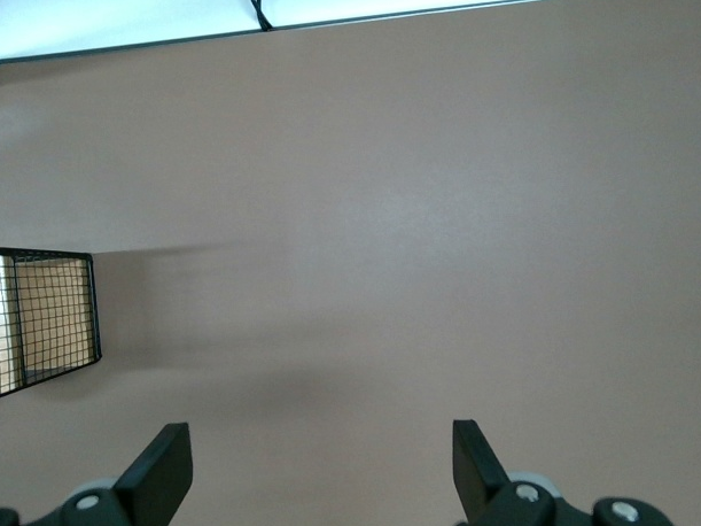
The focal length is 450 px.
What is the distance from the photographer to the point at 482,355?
0.631 meters

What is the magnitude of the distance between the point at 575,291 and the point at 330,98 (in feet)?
1.461

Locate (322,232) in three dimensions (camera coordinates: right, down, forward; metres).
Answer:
(-0.039, -0.044, 0.640)

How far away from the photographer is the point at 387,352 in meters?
0.636

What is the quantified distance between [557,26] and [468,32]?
0.126 m

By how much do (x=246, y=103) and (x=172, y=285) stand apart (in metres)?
0.285

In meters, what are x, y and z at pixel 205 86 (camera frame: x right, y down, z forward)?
(-0.211, -0.257, 0.647)

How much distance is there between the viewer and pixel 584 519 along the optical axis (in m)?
0.100

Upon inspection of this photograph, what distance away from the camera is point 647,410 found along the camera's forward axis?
62.3cm

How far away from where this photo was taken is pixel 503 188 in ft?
2.073

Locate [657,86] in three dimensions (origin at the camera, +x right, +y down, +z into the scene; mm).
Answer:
(437, -250, 625)

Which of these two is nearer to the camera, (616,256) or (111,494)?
(111,494)

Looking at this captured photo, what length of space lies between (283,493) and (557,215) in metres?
0.561

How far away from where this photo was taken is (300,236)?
0.641 meters

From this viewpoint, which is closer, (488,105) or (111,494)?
(111,494)

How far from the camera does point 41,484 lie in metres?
0.652

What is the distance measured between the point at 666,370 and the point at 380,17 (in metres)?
0.648

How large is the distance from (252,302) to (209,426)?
0.633ft

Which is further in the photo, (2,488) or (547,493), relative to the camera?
(2,488)

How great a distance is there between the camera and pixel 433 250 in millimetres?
635

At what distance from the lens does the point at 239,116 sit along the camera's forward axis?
645 millimetres
